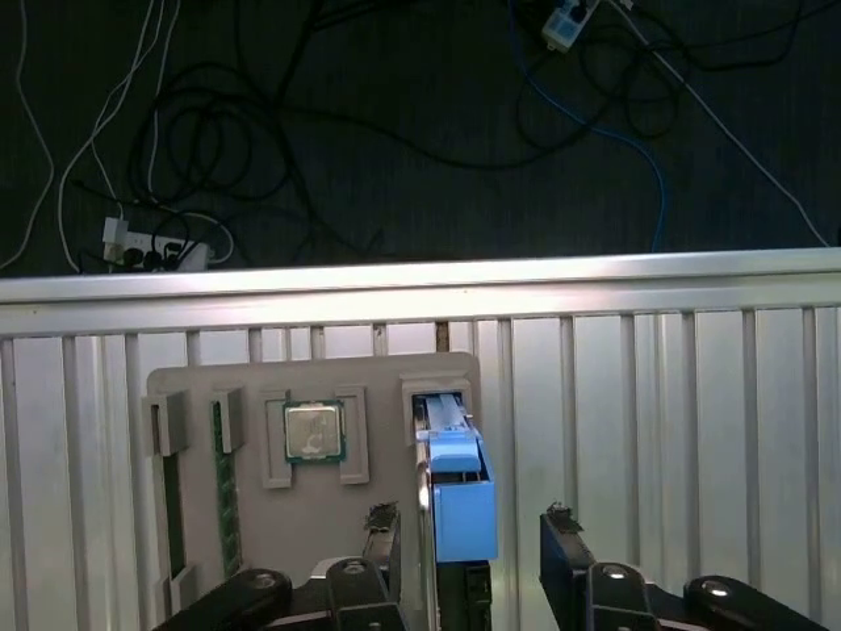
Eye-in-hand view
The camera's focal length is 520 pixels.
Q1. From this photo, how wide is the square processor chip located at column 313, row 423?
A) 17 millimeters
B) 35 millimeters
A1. B)

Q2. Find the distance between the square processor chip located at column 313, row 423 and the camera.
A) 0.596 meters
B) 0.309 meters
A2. B)

